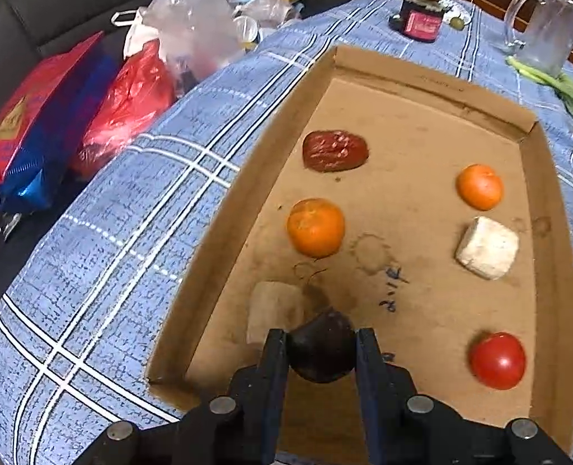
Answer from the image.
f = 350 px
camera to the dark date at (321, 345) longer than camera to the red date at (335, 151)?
nope
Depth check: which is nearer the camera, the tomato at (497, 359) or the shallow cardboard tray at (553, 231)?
the tomato
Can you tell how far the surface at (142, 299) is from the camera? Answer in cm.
approximately 17.2 cm
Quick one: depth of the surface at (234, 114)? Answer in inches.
approximately 10.0 in
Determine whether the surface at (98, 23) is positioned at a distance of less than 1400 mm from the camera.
yep
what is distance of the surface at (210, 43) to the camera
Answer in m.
approximately 0.642 m
